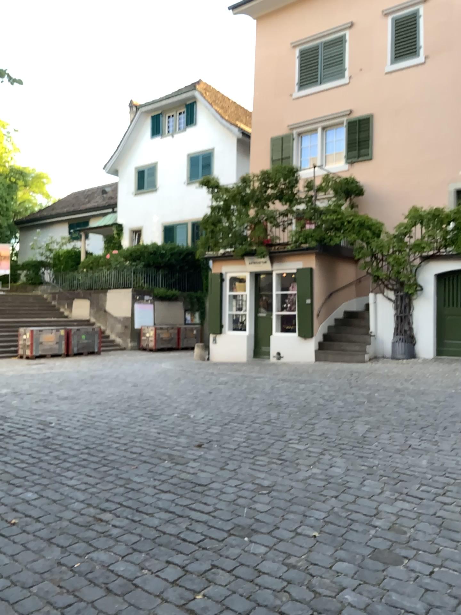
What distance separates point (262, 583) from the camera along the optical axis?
253 cm

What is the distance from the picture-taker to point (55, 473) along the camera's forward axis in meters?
4.21

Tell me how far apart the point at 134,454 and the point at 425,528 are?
258 centimetres

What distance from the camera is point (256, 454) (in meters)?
4.71

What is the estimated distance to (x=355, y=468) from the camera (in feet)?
14.0

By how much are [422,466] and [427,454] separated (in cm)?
36

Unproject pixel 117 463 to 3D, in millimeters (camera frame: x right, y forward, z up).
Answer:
(-965, 4430, -1403)

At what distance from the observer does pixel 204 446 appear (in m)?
4.94

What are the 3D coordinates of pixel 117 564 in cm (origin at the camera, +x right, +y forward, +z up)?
(-60, 273, -140)

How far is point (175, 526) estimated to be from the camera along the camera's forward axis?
10.5ft

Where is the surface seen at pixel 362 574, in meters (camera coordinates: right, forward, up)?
(0.68, 2.63, -1.40)

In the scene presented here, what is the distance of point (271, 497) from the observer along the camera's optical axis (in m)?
3.66

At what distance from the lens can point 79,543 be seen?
9.78 ft

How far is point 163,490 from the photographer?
12.5 feet
